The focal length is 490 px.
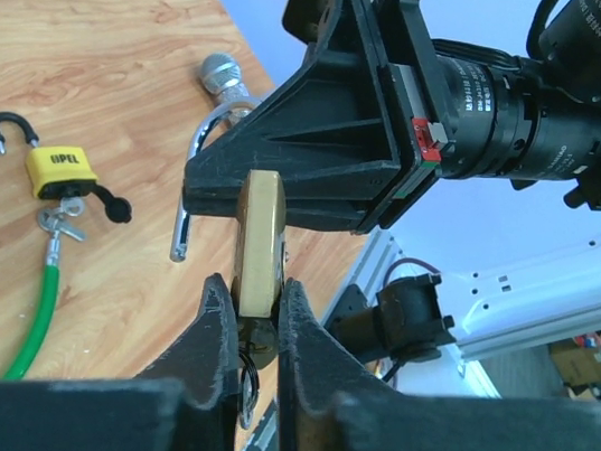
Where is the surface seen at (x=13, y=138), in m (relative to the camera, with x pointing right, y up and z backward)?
(-0.233, 0.071, -0.377)

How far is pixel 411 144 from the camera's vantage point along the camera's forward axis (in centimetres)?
18.6

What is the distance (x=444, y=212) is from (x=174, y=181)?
0.50 meters

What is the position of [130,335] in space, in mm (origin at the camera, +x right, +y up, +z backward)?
(-141, -91, -390)

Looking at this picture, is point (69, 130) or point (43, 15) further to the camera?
point (43, 15)

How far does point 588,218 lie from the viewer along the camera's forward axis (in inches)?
29.29

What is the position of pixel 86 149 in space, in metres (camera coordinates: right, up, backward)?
(-0.196, 0.070, -0.430)

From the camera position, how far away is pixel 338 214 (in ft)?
0.69

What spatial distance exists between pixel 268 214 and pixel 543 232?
0.75 meters

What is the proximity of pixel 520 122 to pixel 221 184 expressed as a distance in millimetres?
142

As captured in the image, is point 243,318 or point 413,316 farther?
point 413,316

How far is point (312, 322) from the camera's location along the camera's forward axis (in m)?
0.11

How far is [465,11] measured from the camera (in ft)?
2.27

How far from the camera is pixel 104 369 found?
0.36m

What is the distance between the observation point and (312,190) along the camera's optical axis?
189 mm

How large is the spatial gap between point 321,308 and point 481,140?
1.395 ft

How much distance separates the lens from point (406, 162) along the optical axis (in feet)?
0.62

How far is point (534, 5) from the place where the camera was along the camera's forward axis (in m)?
0.66

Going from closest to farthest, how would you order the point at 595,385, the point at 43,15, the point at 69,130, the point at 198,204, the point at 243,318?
1. the point at 243,318
2. the point at 198,204
3. the point at 69,130
4. the point at 43,15
5. the point at 595,385

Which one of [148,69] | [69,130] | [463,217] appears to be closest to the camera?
[69,130]

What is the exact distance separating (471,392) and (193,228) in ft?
2.04

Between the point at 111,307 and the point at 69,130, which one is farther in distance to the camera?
the point at 69,130

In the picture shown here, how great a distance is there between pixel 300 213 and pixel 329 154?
2.7 cm
